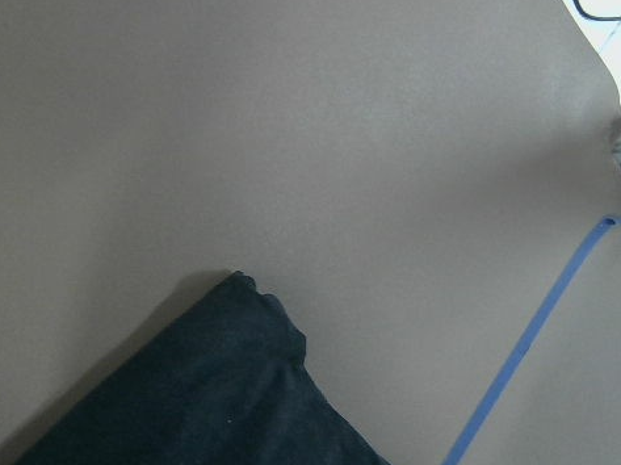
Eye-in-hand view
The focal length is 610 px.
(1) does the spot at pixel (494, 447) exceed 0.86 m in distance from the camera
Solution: nope
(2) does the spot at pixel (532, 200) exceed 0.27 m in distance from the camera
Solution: yep
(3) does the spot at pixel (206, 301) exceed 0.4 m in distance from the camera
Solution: nope
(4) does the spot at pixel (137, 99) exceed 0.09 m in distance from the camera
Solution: yep
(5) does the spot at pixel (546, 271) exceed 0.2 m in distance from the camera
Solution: yep
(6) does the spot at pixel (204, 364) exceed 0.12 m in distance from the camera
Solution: yep
